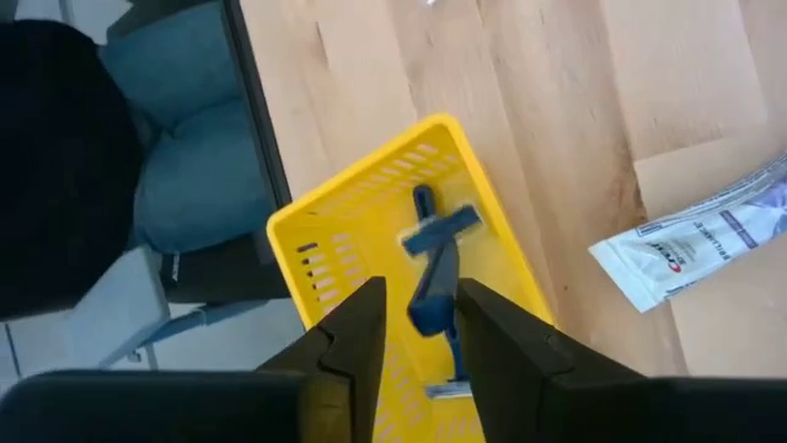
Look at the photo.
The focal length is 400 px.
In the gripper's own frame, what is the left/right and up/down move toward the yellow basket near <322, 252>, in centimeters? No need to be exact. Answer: It's 5 cm left and 3 cm down.
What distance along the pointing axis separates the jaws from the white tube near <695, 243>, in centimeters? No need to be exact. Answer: That'd be 4 cm.
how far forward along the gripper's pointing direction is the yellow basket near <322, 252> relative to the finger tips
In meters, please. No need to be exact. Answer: 0.10 m more.
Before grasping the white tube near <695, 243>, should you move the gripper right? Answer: Yes
